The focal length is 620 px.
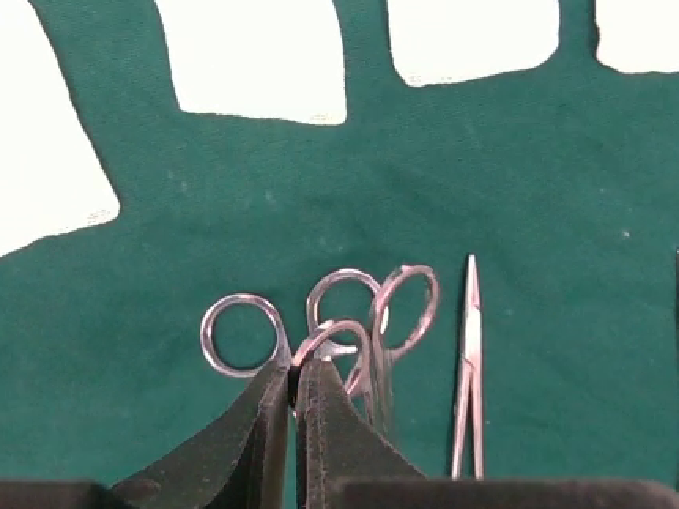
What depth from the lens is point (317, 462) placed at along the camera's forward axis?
0.082 metres

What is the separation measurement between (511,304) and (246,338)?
0.089m

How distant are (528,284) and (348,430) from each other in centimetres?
13.0

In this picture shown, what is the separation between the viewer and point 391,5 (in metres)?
0.184

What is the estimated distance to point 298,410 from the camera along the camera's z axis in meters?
0.108

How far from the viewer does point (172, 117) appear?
181mm

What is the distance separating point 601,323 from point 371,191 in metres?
0.095

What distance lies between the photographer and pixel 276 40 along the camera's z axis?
181mm

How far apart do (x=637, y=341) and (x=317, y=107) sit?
13.9cm

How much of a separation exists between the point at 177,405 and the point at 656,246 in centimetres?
17.0

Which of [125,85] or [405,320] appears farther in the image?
[405,320]

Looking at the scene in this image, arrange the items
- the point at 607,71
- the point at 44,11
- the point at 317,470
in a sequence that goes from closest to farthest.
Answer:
the point at 317,470 < the point at 44,11 < the point at 607,71

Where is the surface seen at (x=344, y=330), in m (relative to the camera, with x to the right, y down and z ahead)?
(0.001, 0.025, 0.201)

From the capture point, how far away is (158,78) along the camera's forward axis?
0.179 metres

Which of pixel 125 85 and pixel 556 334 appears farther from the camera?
pixel 556 334

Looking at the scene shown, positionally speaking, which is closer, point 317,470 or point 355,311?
point 317,470

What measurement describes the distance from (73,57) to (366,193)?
0.304 ft

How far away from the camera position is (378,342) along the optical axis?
0.204 m

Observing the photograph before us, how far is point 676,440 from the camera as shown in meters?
0.230

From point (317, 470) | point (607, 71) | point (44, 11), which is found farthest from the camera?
point (607, 71)

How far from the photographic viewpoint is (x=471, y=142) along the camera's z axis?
19.6cm

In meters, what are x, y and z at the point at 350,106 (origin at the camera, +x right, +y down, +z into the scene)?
(0.003, -0.044, 0.188)

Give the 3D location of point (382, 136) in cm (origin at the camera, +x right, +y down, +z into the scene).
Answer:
(1.3, -3.6, 19.2)
